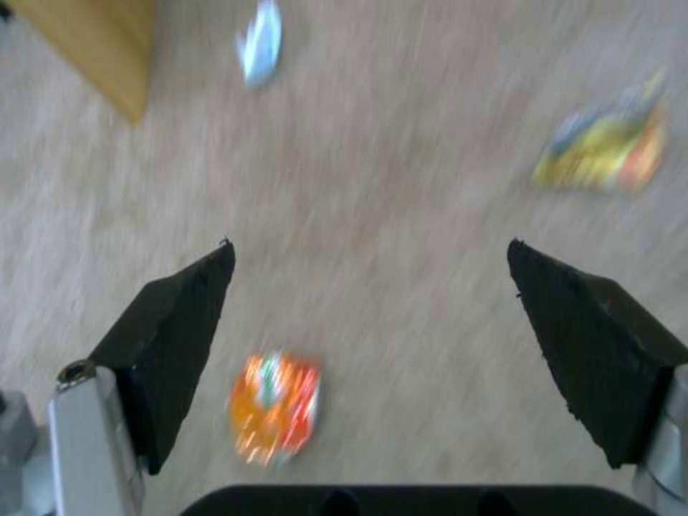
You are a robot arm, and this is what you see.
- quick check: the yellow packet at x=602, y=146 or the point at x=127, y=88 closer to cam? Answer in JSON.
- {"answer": "yellow packet at x=602, y=146"}
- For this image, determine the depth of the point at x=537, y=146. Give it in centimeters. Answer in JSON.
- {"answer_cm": 35}
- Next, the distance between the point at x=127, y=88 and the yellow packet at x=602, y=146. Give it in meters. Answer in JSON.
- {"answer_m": 0.71}
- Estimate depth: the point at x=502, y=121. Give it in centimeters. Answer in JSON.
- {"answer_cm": 37}
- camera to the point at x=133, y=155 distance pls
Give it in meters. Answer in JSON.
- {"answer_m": 0.60}
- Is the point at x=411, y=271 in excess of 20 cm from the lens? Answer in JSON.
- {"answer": true}
